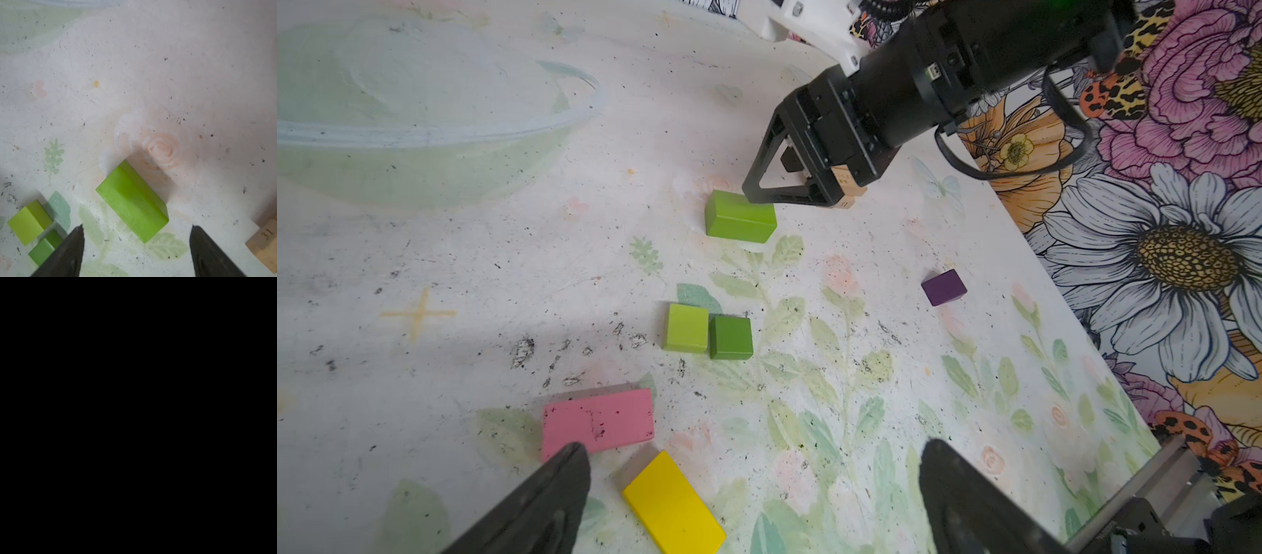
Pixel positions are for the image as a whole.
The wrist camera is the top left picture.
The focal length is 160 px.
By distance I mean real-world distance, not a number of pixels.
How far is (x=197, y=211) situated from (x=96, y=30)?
18.9 cm

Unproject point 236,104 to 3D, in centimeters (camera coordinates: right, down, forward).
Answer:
(8.9, -2.8, 14.3)

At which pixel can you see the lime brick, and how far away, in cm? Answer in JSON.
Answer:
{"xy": [132, 201], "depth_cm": 12.5}

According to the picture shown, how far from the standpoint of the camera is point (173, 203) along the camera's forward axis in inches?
5.98

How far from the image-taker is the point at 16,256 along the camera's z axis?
0.172 meters

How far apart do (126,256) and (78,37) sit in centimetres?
21.3

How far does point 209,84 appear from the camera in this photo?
0.475 ft

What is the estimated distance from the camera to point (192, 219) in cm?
15.1

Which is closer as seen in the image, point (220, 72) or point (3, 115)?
point (220, 72)

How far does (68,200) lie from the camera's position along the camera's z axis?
163 millimetres

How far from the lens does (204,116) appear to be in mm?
146

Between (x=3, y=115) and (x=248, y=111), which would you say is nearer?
(x=248, y=111)

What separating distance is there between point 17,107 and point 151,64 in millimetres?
144

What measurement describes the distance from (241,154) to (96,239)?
16.7cm

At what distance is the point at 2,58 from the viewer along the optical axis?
0.162 m

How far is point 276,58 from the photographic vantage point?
0.456 feet

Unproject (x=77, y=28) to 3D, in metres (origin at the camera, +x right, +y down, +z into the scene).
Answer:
(-0.058, -0.098, 0.153)
